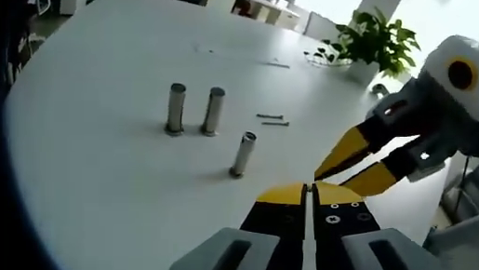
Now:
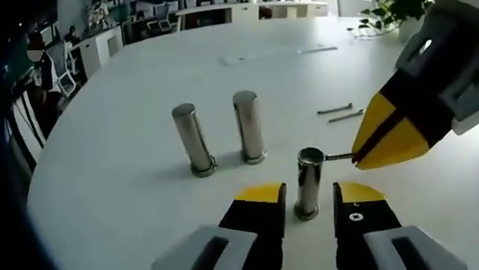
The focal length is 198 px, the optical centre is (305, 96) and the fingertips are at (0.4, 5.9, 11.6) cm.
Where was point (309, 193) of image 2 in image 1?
[241, 161]
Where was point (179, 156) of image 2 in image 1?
[154, 115]
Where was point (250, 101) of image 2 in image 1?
[221, 97]
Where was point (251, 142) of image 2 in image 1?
[211, 122]
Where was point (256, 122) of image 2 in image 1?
[219, 110]
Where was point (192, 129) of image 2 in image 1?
[179, 103]
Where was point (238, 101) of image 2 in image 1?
[214, 93]
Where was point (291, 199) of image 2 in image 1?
[229, 163]
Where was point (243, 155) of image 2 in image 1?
[202, 128]
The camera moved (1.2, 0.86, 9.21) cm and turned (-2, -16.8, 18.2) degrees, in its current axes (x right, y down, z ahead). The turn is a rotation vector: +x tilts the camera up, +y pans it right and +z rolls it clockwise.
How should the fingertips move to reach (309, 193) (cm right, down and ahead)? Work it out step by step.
In image 1: (241, 161)
Lens distortion: small
Corrected for the turn = (241, 161) rotated by (2, 16.8, -18.2) degrees = (322, 158)
Disparity in y = 158 - 193 = -35 px
Pixels from centre = 158 - 96 = 62 px
Depth = (focal length * move down - pixels from centre * move ahead) / disparity = (198 * 0.86 - 62 * 9.21) / (-35) = (170.28 - 571.02) / (-35) = -400.74 / (-35) = 11.4 cm
Right of the camera ~ 0.2 cm
Down from the camera ~ 6.1 cm
Offset = (right, down, depth) - fingertips = (0.2, 6.1, 11.4) - (0.4, 5.9, 11.6) = (-0.2, 0.2, -0.2) cm
Would the fingertips close on that exact spot? yes
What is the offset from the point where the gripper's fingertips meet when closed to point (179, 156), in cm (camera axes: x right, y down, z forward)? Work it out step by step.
In image 1: (154, 115)
Lens distortion: too large to triangulate
Estimated depth ~ 16.3 cm
Right of the camera ~ -12.7 cm
Down from the camera ~ 6.1 cm
Offset = (right, down, depth) - fingertips = (-12.7, 6.1, 16.3) - (0.4, 5.9, 11.6) = (-13.1, 0.2, 4.7) cm
Would the fingertips close on that exact spot? no
